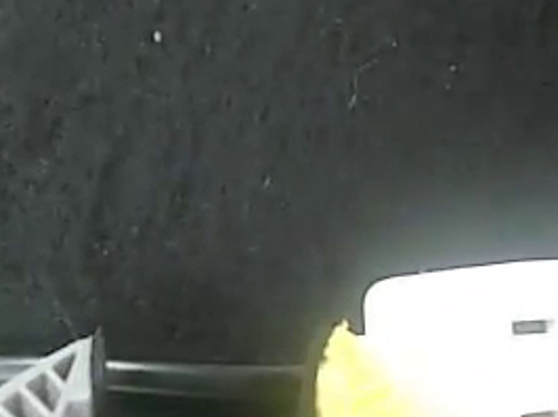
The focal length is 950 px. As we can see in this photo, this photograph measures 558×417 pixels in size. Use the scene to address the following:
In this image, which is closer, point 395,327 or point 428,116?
point 395,327

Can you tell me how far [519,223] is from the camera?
0.500 ft

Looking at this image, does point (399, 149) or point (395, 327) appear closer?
point (395, 327)

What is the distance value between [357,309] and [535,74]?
0.158ft

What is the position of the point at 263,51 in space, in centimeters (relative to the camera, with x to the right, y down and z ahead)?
(-0.3, -2.5, 15.0)

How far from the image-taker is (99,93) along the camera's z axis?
5.70 inches

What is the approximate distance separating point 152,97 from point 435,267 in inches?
1.99

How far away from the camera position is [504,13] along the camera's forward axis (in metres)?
0.158

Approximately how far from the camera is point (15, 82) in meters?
0.143

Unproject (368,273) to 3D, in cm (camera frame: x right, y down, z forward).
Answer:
(1.4, 1.0, 14.7)

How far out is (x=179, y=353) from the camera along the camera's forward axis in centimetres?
14.1

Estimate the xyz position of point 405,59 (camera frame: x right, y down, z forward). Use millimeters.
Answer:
(20, -23, 153)

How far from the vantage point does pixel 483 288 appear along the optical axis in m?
0.130

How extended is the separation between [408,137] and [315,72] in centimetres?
1.8

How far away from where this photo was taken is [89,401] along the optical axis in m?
0.112

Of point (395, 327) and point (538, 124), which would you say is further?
point (538, 124)

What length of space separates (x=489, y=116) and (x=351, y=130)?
2.3 cm

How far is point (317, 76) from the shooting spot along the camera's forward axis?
150 millimetres

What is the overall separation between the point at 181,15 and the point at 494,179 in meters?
0.055

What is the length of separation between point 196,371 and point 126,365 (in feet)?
0.034

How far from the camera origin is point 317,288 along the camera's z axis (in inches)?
5.72
